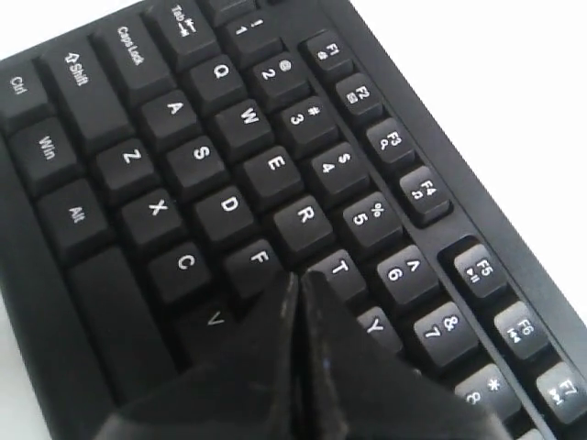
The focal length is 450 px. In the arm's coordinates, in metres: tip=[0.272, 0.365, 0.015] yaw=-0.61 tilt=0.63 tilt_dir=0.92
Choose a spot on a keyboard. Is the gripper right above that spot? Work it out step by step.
Keyboard: pixel (196, 148)
Going straight down, the gripper lands at: (297, 329)
Error right in the picture ≈ -0.032 m
Error up in the picture ≈ 0.053 m
Picture right, in the arm's axes = (cos(yaw), sin(yaw)) = (cos(-0.61), sin(-0.61)) = (0.820, -0.573)
Picture up, in the arm's axes = (-sin(yaw), cos(yaw)) = (0.573, 0.820)
Move = error right × picture right + error up × picture up = -0.032 × (0.820, -0.573) + 0.053 × (0.573, 0.820) = (0.004, 0.062) m
Goal = tip + move = (0.272, 0.365) + (0.004, 0.062) = (0.276, 0.427) m
Length of the move = √(0.004² + 0.062²) = 0.062 m
Lined up (within 0.02 m)? 0.062 ≥ 0.02, so no
